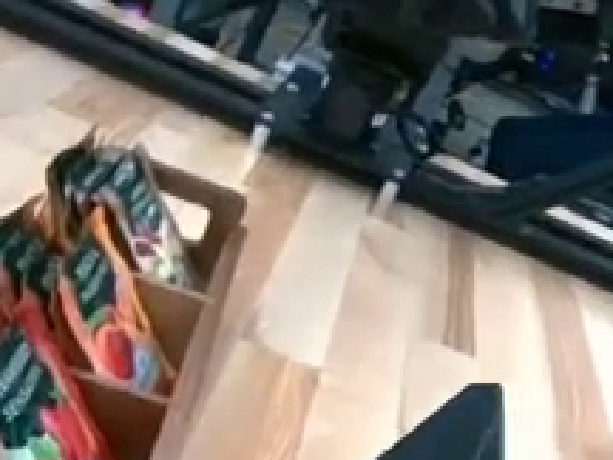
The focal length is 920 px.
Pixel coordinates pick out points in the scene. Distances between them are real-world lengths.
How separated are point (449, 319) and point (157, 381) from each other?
24.8 cm

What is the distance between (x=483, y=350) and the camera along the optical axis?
543 millimetres

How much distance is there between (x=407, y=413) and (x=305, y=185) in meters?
0.256

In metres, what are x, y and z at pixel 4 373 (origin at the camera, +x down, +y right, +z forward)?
(0.040, -0.080, 0.276)

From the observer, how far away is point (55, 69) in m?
0.690

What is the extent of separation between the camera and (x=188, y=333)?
0.397 meters

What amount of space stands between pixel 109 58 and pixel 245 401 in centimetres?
40.5

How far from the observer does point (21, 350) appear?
28.9cm

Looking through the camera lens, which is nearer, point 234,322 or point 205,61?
point 234,322

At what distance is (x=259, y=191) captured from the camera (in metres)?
0.629

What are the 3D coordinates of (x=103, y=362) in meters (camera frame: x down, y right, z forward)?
(0.045, -0.065, 0.331)

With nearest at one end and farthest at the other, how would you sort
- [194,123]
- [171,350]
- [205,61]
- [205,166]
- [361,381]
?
1. [171,350]
2. [361,381]
3. [205,166]
4. [194,123]
5. [205,61]

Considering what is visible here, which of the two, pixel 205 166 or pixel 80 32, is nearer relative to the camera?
pixel 205 166

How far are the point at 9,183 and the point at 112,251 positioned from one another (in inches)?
6.50

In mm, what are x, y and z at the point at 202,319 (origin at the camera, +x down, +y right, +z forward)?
(35, -38, 374)

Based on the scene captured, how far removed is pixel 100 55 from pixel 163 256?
1.214ft

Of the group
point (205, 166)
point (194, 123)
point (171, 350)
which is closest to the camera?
point (171, 350)

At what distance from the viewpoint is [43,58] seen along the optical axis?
2.296ft

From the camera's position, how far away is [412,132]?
0.763 meters

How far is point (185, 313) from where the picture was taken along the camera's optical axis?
396mm

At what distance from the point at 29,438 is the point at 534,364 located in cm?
35.3

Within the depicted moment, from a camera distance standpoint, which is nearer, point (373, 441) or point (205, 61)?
point (373, 441)

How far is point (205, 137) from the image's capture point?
0.690 m
